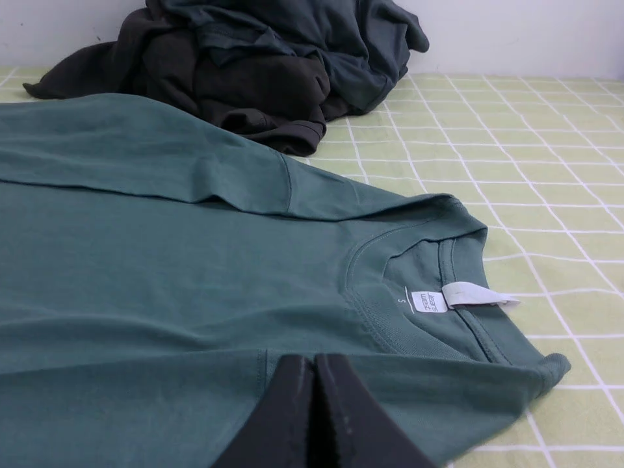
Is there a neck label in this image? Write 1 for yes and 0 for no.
1
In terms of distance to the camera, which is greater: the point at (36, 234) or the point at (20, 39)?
The point at (20, 39).
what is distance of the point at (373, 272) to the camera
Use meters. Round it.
Approx. 0.40 m.
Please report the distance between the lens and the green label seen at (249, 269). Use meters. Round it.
Not in this picture.
